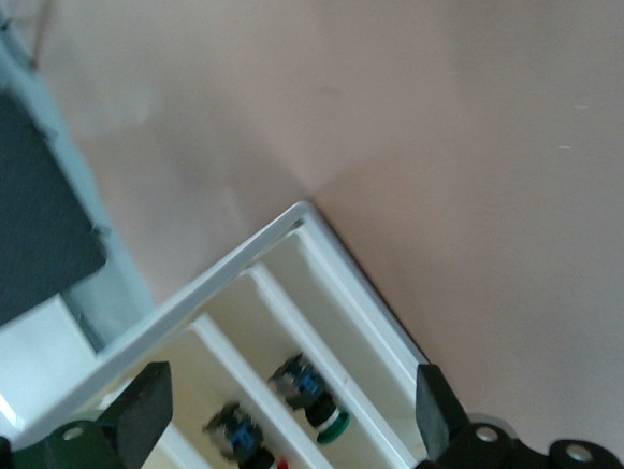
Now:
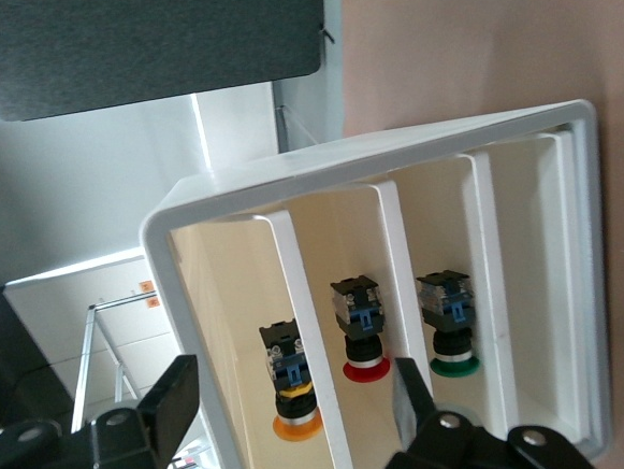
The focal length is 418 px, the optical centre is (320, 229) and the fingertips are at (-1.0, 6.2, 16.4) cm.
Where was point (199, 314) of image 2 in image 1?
out of view
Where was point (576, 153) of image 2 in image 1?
[315, 234]
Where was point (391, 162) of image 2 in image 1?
[194, 302]
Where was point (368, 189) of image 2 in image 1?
[189, 331]
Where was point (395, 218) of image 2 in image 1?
[223, 342]
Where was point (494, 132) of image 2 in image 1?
[255, 248]
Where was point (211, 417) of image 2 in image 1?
out of view
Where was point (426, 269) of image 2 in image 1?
[271, 368]
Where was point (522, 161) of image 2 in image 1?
[289, 255]
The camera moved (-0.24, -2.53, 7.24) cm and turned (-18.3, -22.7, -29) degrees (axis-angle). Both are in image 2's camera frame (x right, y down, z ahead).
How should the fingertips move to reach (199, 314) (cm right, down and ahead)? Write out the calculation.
Same point in image 1: out of view, so can't triangulate
Estimated depth ≈ 23.3 cm
Right of the camera = (x - centre x) * depth / focal length = (199 - 320) * 23.3 / 418 = -6.7 cm
Down from the camera = (y - centre y) * depth / focal length = (314 - 229) * 23.3 / 418 = 4.7 cm
Offset = (right, down, depth) - fingertips = (-6.7, 4.7, 23.3) - (-1.0, 6.2, 16.4) = (-5.7, -1.5, 6.9) cm
If I closed now, would that point be between the fingertips? no
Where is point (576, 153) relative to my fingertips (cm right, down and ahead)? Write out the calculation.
Same point in image 1: (315, 234)
Lens distortion: small
Corrected for the turn = (315, 234) rotated by (18.3, 22.7, 29) degrees = (521, 138)
Parallax in x = 521 - 576 = -55 px
Pixels from centre = 521 - 320 = 201 px
Depth = (focal length * move right - pixels from centre * move ahead) / parallax = (418 * (-0.24) - 201 * 7.24) / (-55) = (-100.32 - 1455.24) / (-55) = -1555.56 / (-55) = 28.3 cm
Right of the camera ≈ 17.5 cm
Down from the camera ≈ -5.2 cm
Offset = (right, down, depth) - fingertips = (17.5, -5.2, 28.3) - (-1.0, 6.2, 16.4) = (18.5, -11.4, 11.9) cm
If I closed now, would that point be between the fingertips? no
